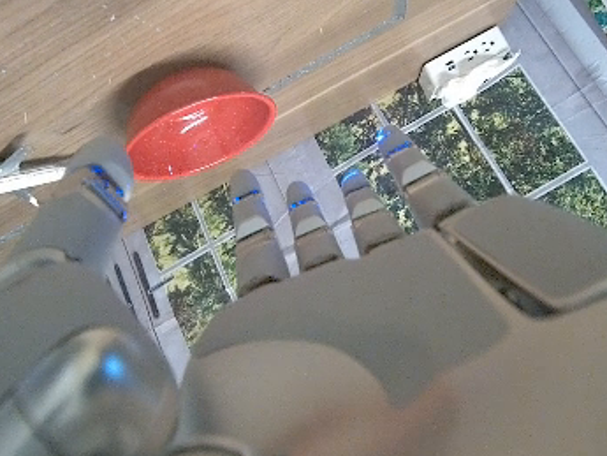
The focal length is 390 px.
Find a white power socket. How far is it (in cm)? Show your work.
Location: (454, 73)
Edge pixels: (455, 48), (477, 88)
Apparent size = √((477 − 455)² + (88 − 48)²) = 46 px
True size ≈ 7.3 cm
Depth = focal length × true size / apparent size = 390 × 7.3 / 46 = 61.9 cm
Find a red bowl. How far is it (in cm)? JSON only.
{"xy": [197, 127], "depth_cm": 45.5}
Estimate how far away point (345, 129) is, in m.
0.745
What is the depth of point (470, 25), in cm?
61.9
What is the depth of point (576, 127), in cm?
66.5
